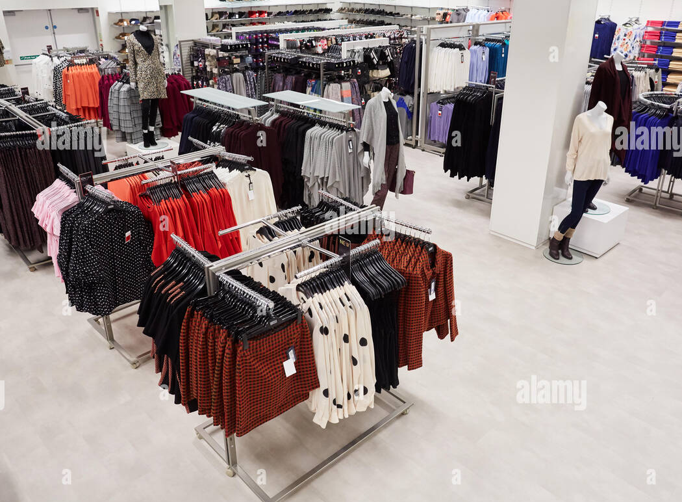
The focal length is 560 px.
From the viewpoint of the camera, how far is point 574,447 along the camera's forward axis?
11.6 ft

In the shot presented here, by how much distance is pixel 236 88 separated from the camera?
8.38m

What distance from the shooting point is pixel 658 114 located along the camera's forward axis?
6.74m

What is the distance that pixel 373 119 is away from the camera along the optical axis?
18.2ft

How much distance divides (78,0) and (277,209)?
948cm

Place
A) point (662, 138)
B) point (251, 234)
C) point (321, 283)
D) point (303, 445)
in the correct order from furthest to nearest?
1. point (662, 138)
2. point (251, 234)
3. point (303, 445)
4. point (321, 283)

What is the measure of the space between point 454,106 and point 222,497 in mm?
5334

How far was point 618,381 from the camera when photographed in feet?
13.5

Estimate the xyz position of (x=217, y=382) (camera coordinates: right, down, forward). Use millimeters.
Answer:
(-622, 660, 2832)

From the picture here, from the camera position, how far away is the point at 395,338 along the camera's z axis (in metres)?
3.28

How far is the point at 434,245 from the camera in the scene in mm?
3387

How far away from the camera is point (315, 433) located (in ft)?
12.1

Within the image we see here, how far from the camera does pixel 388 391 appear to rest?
3740 mm

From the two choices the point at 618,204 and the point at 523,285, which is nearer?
the point at 523,285

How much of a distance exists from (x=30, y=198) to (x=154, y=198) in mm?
2079

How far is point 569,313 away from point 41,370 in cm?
439

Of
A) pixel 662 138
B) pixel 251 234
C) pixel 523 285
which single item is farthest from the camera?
pixel 662 138

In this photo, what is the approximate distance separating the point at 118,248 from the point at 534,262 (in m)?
4.07

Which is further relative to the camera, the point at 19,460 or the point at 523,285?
the point at 523,285

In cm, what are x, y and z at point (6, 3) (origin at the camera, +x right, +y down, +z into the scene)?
(-677, -500, 1157)

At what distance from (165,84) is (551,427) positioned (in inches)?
283

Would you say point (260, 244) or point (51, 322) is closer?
point (260, 244)

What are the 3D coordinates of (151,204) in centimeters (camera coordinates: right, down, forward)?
(-136, -33, 407)
